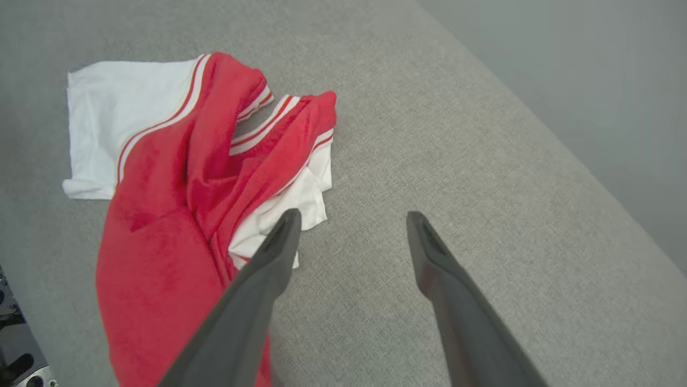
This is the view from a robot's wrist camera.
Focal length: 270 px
The garment at (161, 215) closer than 10 centimetres to the lens? no
What's the camera depth reading for pixel (212, 260)? No need to be exact. Say it as you would aloud. sixteen centimetres
Depth of pixel (218, 216) from the viewer? No need to be exact. Say it as you would aloud. seventeen centimetres
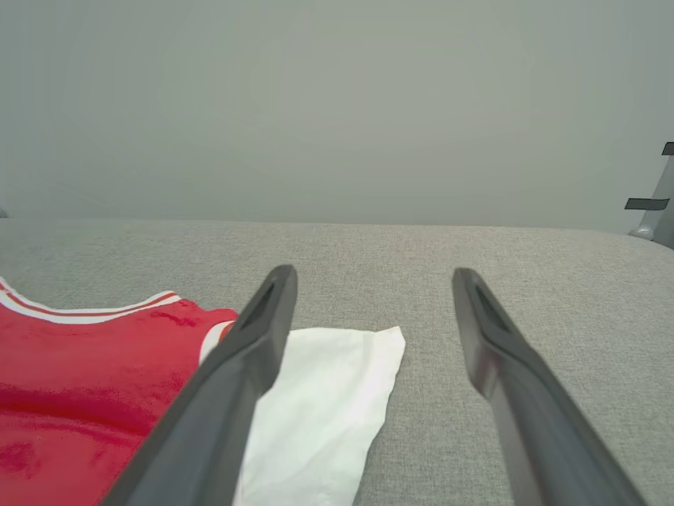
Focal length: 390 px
Pixel (414, 95) closer than 96 centimetres to the lens? yes
What's the camera depth reading for the pale wall at (329, 75)? No need to be exact. Say it as you would aloud. fifty-four centimetres
Depth of pixel (483, 28) from the viewer? No need to be exact. Say it as you would aloud. forty-eight centimetres
